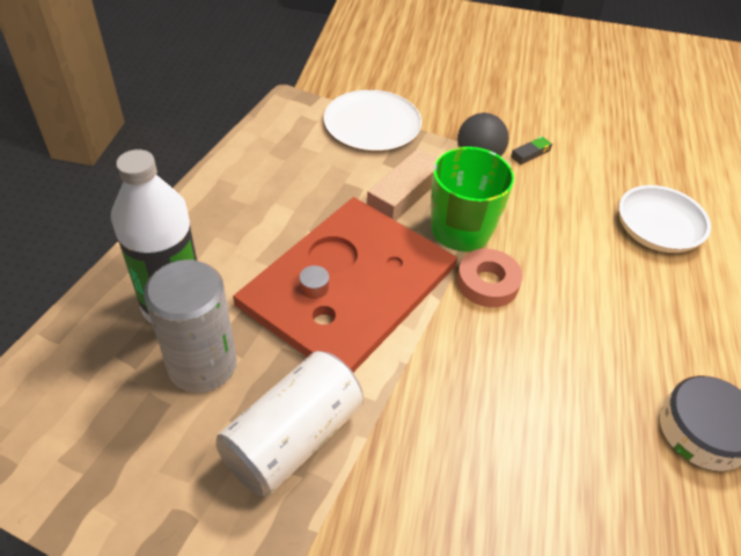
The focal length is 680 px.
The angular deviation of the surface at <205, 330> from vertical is 0°.
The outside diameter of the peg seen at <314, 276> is 0.03 m.
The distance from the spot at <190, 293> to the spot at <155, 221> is 0.07 m.
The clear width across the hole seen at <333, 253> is 0.05 m.
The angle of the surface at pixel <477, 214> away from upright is 3°.
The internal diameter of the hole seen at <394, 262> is 0.02 m.
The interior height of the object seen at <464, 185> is 0.08 m.
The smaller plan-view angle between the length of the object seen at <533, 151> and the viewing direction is 51°.
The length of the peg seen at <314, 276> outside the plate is 0.02 m.
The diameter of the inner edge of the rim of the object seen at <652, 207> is 0.10 m.
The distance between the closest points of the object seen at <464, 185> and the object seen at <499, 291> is 0.01 m.
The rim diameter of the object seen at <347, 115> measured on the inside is 0.13 m.
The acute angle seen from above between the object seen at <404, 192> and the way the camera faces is 34°.
